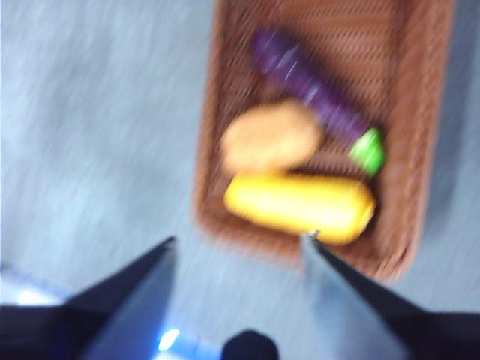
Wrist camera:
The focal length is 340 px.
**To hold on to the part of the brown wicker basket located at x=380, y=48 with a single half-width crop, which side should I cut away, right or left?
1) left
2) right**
1)

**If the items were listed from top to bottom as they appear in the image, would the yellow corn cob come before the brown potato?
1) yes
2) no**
2)

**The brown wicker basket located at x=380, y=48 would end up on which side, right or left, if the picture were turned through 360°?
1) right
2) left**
1)

